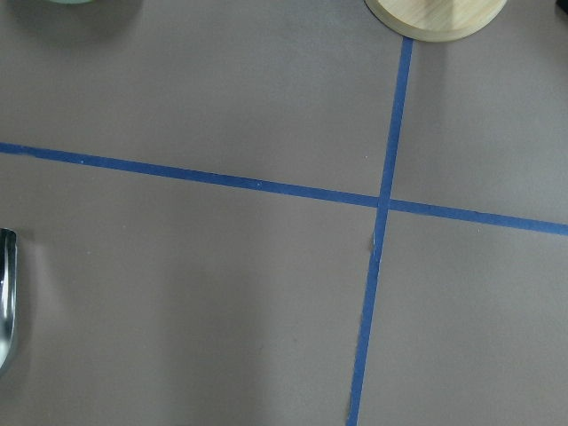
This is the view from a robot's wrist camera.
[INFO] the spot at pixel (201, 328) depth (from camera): 38.5 cm.
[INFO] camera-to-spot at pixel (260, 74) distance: 38.8 cm.
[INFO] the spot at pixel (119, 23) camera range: 39.2 cm.
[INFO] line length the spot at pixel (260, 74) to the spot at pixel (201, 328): 24.6 cm.
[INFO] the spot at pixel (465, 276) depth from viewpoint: 38.1 cm.
